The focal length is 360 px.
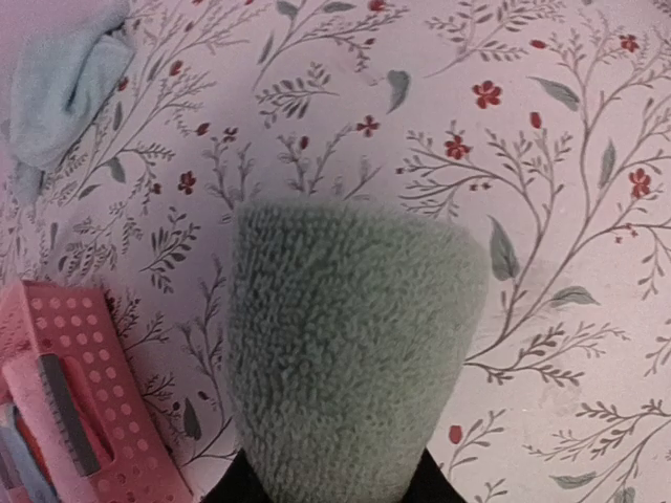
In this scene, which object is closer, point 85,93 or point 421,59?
point 421,59

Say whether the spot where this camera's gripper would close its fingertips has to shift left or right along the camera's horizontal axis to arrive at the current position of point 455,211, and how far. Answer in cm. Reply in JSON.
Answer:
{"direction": "right", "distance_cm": 6.1}

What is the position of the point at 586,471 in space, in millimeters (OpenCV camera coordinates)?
(138, 122, 133)

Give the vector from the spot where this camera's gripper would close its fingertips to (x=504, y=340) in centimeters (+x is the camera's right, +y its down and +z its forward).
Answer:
(8.4, -0.6, 6.4)

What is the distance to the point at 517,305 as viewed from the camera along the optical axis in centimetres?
15.7

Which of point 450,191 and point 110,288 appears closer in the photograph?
point 450,191

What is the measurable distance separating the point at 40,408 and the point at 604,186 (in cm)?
44.1

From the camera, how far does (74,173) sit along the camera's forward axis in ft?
0.951

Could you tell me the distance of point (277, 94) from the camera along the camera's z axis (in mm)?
210

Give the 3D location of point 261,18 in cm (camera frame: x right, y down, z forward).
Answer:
(-5.1, -16.6, 22.0)

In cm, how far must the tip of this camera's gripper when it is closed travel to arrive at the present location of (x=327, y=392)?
4.4

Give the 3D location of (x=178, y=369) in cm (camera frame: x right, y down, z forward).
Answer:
(-10.8, 8.6, 22.5)

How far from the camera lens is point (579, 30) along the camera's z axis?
147mm

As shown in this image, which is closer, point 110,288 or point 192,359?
point 192,359

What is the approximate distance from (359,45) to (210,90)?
11.1 centimetres

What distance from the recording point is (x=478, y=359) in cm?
16.1

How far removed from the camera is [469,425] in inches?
6.28

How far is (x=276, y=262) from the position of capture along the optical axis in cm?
6.1

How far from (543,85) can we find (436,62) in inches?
2.40

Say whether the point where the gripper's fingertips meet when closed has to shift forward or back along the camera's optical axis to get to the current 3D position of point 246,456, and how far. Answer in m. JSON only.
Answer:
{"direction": "back", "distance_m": 0.030}

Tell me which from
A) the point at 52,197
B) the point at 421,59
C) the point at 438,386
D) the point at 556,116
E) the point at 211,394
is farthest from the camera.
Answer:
the point at 52,197

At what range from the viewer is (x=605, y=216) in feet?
0.467

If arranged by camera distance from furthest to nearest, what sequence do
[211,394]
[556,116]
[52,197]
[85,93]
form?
[52,197], [85,93], [211,394], [556,116]

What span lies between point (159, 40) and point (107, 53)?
52mm

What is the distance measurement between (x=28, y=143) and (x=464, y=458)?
41.8 cm

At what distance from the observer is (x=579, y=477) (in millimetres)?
134

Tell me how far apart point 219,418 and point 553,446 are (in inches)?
7.99
